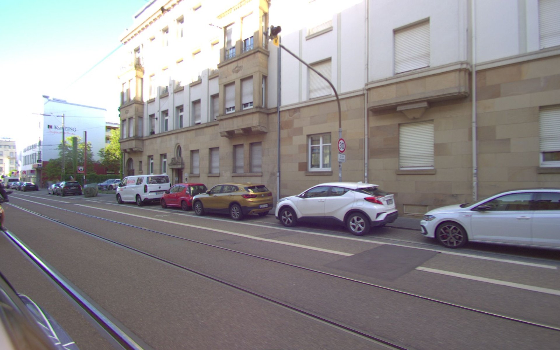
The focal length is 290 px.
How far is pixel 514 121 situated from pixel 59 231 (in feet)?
47.6

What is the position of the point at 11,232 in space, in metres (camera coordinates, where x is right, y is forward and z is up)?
(-7.75, 8.54, -1.66)

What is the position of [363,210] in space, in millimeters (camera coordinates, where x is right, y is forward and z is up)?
(2578, 8508, -1036)

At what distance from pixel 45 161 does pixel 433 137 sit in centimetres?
6890

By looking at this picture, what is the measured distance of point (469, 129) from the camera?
33.0 feet

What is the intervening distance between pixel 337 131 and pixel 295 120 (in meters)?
2.57

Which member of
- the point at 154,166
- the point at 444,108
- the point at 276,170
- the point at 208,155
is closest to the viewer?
the point at 444,108

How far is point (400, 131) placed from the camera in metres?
11.8

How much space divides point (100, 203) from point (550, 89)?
25.3 meters

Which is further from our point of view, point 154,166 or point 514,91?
point 154,166

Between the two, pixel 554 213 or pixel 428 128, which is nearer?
pixel 554 213

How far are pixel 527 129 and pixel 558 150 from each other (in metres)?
0.99

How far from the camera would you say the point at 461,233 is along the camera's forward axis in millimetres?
7062

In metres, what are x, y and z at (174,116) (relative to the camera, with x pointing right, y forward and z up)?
(-8.19, 23.58, 4.50)

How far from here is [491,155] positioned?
9628 mm

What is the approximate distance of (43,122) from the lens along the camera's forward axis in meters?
57.0

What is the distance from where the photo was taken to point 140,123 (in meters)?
27.2

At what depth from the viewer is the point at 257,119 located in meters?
16.0

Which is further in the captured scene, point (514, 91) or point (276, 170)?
point (276, 170)

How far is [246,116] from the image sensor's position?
54.3 ft

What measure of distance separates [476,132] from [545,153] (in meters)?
1.90

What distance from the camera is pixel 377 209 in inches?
327

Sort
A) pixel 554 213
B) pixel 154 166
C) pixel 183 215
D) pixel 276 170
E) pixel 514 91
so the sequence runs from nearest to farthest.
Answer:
pixel 554 213
pixel 514 91
pixel 183 215
pixel 276 170
pixel 154 166
